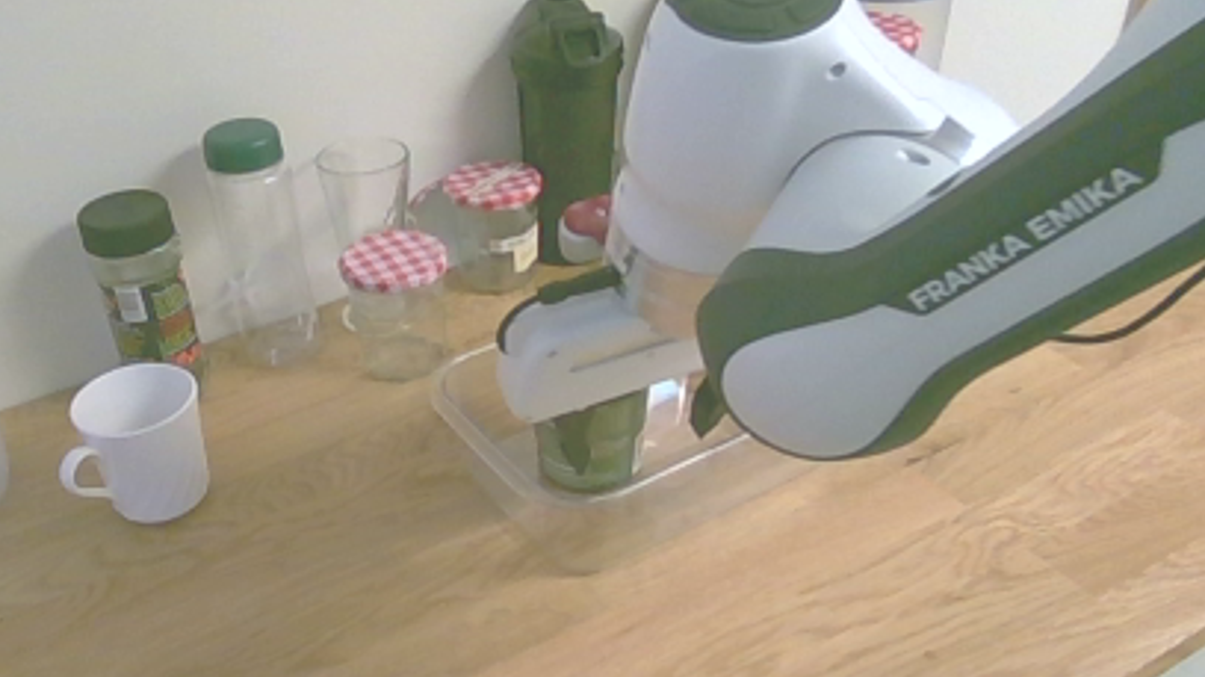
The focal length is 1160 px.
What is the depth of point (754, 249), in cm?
46.1
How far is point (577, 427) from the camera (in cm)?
68.8
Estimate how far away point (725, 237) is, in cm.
53.4
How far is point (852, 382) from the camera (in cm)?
42.5
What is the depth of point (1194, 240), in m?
0.341
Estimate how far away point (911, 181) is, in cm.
45.2
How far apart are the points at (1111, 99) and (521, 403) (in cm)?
34.7
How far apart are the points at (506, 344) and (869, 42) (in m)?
0.229
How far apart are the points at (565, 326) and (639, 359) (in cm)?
6.2
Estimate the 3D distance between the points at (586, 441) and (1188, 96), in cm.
42.2
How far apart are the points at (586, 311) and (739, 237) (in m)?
0.095
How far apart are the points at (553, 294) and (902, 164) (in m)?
0.184
